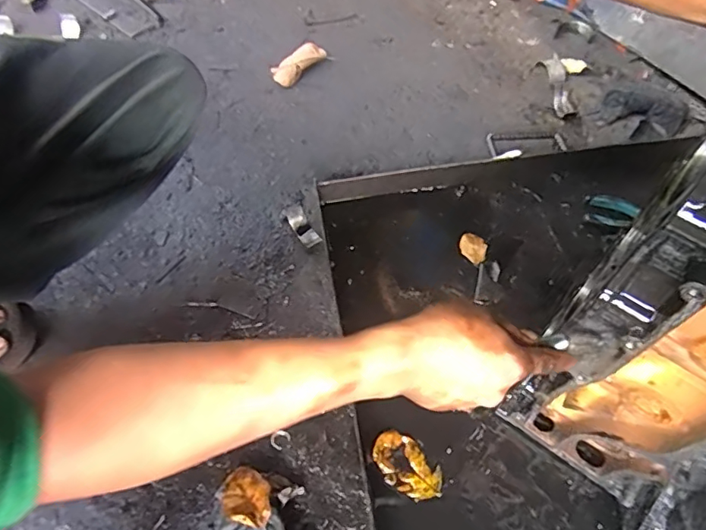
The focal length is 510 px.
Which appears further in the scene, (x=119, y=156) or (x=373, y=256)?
(x=373, y=256)

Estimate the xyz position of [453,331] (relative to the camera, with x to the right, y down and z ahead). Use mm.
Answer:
(69, 45, 352)

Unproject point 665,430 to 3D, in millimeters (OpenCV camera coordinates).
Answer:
(285, 151, 469)

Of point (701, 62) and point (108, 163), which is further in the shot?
point (701, 62)

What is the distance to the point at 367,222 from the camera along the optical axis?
79.1cm

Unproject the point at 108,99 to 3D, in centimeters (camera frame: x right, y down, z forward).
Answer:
(-25.4, -17.2, 53.4)

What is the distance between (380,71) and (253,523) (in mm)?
818

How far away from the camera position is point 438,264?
0.760 m

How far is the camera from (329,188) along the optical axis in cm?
79.4

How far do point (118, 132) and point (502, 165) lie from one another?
552mm

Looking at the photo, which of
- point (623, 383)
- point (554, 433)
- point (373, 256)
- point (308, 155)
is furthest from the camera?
point (308, 155)

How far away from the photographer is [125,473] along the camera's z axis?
288mm

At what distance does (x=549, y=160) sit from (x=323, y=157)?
1.202ft

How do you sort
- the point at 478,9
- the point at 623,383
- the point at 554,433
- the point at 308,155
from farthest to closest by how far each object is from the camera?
the point at 478,9, the point at 308,155, the point at 554,433, the point at 623,383

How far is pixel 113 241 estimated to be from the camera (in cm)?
77.1

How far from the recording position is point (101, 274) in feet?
2.443

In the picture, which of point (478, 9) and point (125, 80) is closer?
point (125, 80)

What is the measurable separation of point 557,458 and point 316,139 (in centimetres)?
61.6

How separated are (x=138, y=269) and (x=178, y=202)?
12.9cm

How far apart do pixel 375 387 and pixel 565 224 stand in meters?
0.577

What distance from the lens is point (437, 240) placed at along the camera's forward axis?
2.576ft

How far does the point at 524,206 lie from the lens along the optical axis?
819mm

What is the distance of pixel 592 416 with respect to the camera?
0.528 metres
